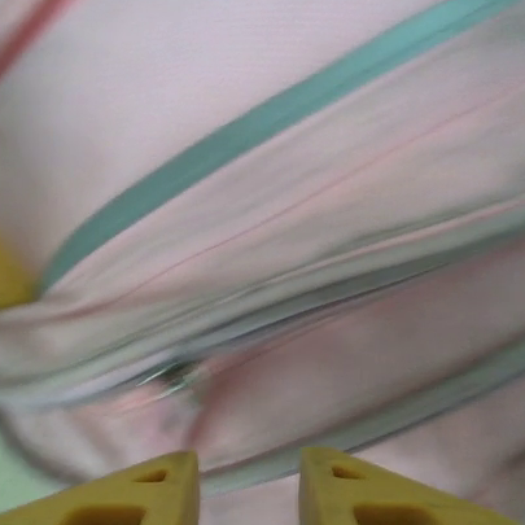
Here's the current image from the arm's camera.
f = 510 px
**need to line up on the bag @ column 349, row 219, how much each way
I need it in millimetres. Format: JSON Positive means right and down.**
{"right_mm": 23, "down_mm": -32}

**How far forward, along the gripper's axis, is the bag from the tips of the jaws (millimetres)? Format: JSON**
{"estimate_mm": 48}

